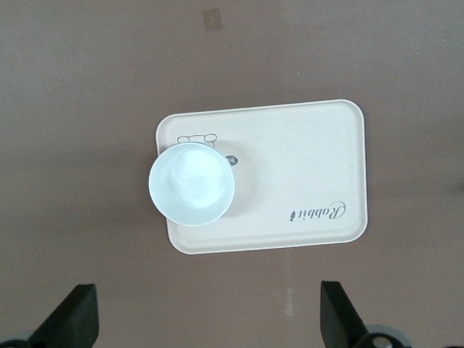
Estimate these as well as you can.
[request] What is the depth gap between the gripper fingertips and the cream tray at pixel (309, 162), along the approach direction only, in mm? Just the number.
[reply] 404
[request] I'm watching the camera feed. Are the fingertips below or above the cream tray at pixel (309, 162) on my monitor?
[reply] below
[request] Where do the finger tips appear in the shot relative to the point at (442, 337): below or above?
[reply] above
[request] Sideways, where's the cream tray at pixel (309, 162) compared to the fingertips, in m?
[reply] 0.122 right
